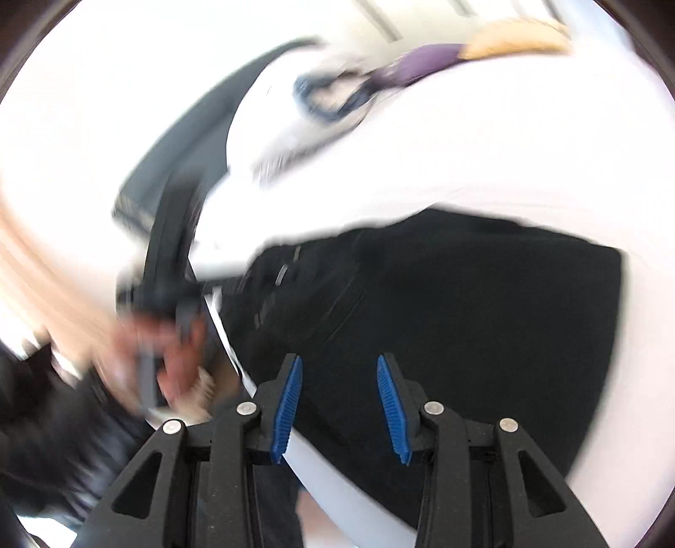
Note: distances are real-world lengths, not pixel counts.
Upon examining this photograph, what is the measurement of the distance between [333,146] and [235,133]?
1.383 feet

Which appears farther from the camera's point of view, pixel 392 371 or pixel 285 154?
pixel 285 154

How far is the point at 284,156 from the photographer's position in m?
0.84

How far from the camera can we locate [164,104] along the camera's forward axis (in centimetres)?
113.2

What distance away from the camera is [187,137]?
1225 mm

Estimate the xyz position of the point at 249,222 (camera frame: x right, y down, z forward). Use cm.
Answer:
(-31.8, -24.2, 86.0)

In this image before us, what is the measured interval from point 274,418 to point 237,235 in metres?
0.91

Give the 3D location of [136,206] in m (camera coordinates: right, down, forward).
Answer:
(-1.288, -0.536, 1.211)

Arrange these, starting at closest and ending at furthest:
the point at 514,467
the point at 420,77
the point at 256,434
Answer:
the point at 514,467, the point at 256,434, the point at 420,77

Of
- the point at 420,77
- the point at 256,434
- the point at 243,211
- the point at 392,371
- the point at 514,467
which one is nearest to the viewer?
the point at 514,467

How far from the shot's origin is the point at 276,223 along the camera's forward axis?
66.8cm

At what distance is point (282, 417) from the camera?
7.4 cm

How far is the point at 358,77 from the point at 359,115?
306mm

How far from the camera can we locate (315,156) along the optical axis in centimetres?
79.3

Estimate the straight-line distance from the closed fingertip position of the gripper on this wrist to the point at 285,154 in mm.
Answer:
898

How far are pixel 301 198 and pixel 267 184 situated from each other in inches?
18.15

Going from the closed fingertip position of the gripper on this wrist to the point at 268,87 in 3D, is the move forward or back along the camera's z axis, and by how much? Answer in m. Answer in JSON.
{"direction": "forward", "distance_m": 0.574}

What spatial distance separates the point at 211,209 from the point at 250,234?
611mm

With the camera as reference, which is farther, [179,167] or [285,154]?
[179,167]

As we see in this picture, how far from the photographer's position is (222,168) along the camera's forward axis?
140.2cm

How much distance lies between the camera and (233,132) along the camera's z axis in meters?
0.83

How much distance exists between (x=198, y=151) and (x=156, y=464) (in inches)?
69.56

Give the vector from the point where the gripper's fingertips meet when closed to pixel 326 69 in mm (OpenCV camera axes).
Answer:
(-52, -898, 607)

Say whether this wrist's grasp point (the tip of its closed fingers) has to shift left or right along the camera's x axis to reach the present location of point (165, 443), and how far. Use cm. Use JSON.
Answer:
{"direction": "left", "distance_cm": 5.1}

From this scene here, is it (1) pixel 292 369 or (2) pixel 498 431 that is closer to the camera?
(2) pixel 498 431

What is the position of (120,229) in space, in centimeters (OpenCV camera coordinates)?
(-143.8, -40.2, 121.8)

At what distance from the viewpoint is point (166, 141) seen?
1167mm
